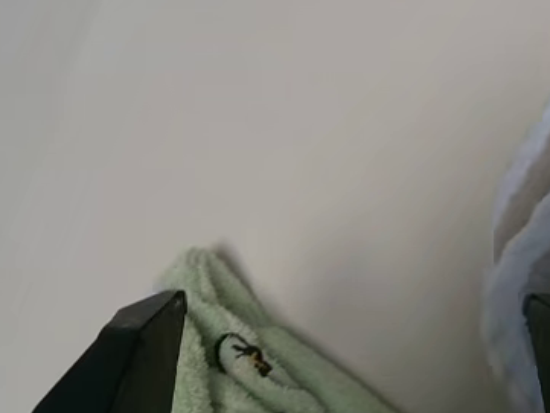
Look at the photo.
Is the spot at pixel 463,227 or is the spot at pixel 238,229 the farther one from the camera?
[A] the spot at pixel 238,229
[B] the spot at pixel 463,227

A

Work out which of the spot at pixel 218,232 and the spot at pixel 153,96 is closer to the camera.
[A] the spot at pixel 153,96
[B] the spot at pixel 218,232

B

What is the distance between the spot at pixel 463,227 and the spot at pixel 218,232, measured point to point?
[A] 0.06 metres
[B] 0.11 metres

B

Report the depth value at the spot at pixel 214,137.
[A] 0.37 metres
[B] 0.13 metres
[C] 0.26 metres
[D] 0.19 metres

C

